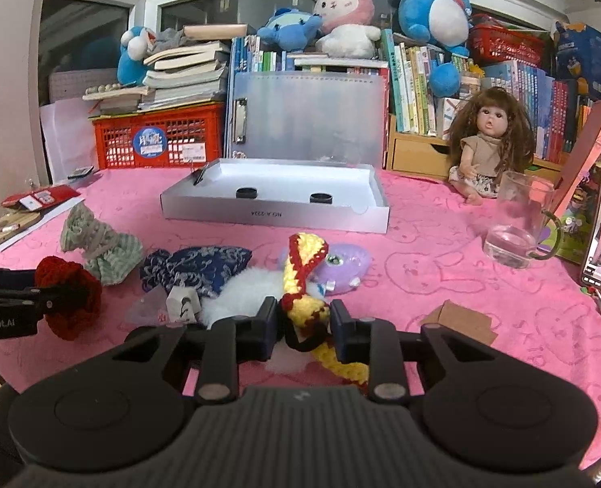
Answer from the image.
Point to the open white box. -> x=274, y=214
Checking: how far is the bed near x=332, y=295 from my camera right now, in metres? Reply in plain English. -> I can't tell, because I don't see any bed.
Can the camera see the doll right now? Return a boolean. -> true
